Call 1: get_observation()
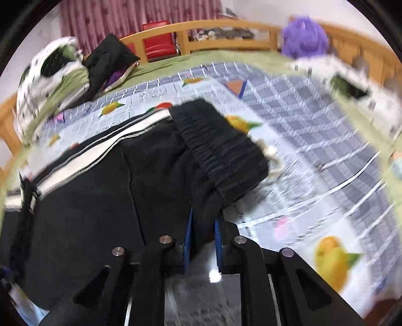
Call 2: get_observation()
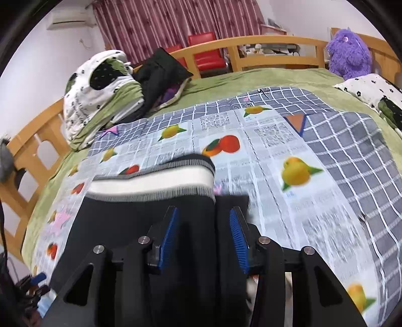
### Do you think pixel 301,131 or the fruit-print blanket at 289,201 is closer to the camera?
fruit-print blanket at 289,201

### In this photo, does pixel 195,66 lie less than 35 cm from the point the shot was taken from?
no

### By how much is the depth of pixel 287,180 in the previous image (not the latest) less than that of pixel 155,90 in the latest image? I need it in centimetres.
45.1

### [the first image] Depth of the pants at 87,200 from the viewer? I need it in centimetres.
14.8

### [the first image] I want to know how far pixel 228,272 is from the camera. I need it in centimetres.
6.5

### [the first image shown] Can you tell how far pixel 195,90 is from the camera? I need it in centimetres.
33.7

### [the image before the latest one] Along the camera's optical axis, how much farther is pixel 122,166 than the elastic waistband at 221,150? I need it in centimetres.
3.7

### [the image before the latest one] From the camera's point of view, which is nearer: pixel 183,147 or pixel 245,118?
pixel 183,147

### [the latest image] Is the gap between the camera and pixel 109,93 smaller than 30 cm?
no

